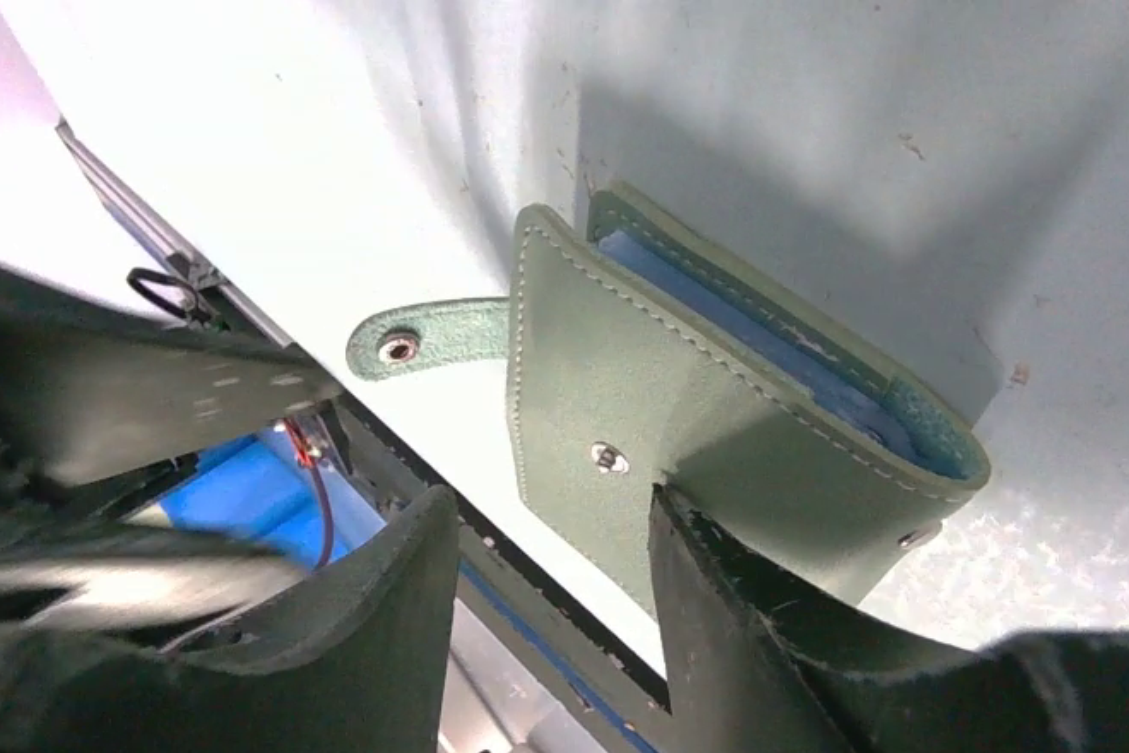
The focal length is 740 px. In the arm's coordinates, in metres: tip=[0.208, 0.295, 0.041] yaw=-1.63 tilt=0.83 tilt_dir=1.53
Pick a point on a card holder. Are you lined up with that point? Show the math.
Card holder: pixel (649, 403)
Going straight down, the gripper lands at: (595, 467)
Gap right in the image ≈ 0.010 m
Gap up in the image ≈ 0.030 m
Image right, in the arm's axes = (cos(yaw), sin(yaw)) = (cos(-1.63), sin(-1.63)) = (-0.059, -0.998)
Image up, in the arm's axes = (-sin(yaw), cos(yaw)) = (0.998, -0.059)
Move = gap right × image right + gap up × image up = 0.010 × (-0.059, -0.998) + 0.030 × (0.998, -0.059) = (0.029, -0.012) m
Target = tip + move = (0.208, 0.295) + (0.029, -0.012) = (0.237, 0.283) m
Length of the move = √(0.029² + (-0.012)²) = 0.031 m
Lined up (within 0.02 m)? 0.031 ≥ 0.02, so no
